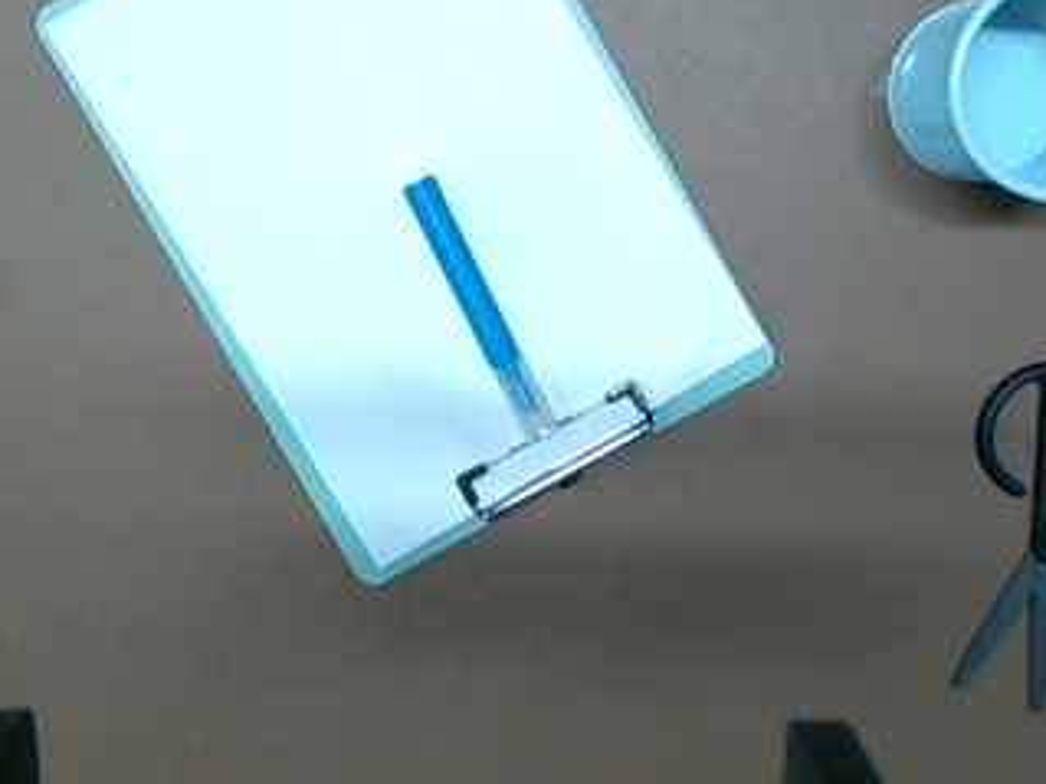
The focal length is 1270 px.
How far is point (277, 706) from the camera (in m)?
0.613
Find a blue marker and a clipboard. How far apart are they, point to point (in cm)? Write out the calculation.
Blue marker: at (450, 250), depth ≈ 57.2 cm
Clipboard: at (362, 24), depth ≈ 58.1 cm
Gap in the image plane ≈ 11.2 cm
Depth gap = 58.1 − 57.2 = 0.9 cm
Distance = √(gap in the image plane² + depth gap²) = √(11.2² + 0.9²) = 11.2 cm
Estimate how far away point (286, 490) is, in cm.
60.4
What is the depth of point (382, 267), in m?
0.591
